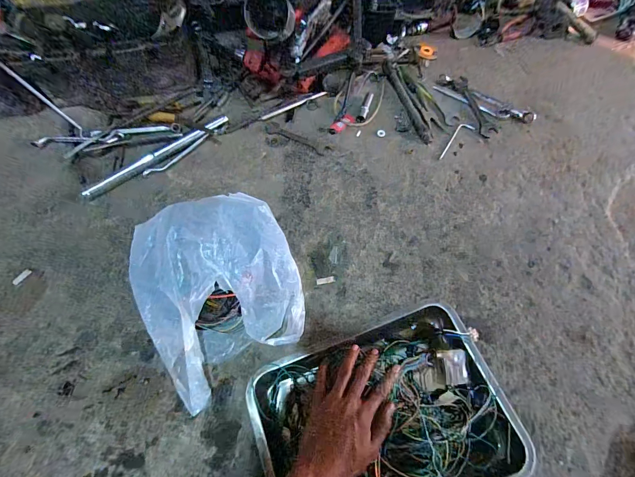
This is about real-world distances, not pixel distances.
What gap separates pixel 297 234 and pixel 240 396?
0.975 ft

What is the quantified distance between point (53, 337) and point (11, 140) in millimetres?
478

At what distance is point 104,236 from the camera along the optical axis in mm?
650

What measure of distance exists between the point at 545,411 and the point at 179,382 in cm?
56.3

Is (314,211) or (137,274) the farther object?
(314,211)

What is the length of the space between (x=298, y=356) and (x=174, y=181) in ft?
1.437

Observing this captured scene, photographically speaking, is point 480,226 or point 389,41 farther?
point 389,41

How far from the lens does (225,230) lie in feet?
1.739

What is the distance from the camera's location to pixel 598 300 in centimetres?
57.3

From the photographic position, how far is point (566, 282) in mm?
589

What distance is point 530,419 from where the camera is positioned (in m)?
0.499

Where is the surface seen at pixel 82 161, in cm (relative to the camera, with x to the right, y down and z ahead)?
(-49.9, -16.3, 69.2)

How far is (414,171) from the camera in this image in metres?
0.688

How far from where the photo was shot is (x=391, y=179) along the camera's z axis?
26.85 inches

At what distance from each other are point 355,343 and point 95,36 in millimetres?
765

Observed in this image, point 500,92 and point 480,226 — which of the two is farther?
point 500,92

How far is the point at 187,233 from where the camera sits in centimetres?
51.7

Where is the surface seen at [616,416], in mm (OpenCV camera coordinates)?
(458, 273, 500)

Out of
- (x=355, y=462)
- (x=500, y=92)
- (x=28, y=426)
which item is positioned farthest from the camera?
(x=500, y=92)

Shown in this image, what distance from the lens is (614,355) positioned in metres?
0.535

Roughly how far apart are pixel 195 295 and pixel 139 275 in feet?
0.436

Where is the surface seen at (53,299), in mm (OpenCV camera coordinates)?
(-486, 112, 599)

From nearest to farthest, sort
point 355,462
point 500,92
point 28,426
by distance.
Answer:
point 355,462
point 28,426
point 500,92
